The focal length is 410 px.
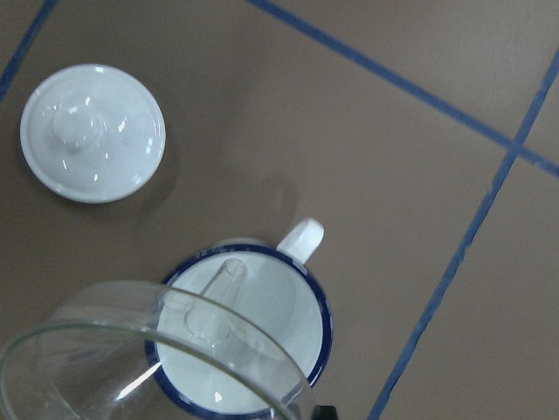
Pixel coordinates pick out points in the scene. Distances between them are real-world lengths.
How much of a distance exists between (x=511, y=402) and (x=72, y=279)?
0.393 metres

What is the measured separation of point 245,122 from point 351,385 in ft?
0.789

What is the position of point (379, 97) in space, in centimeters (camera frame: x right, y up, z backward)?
(8.4, 9.6, -34.2)

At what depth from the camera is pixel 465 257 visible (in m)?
0.352

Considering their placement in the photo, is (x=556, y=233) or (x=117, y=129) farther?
(x=556, y=233)

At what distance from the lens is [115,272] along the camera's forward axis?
0.329 metres

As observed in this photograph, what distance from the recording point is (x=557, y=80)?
35.3 centimetres

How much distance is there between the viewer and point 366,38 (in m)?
0.340

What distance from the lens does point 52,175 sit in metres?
0.317

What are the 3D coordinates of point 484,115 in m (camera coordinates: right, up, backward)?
(0.176, 0.082, -0.349)

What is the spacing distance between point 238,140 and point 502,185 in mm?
231

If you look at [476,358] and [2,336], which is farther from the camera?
[476,358]

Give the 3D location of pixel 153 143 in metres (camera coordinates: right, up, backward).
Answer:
(-0.101, 0.055, -0.324)

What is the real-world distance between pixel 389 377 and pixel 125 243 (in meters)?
0.251

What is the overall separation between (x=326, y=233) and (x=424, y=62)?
0.167 m

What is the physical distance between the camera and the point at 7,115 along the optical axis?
0.318 m

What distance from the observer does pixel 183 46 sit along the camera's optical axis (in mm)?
328

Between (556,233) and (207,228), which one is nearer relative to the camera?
(207,228)

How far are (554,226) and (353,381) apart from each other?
22.3cm

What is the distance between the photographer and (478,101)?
0.348 m

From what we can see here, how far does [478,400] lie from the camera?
1.171ft
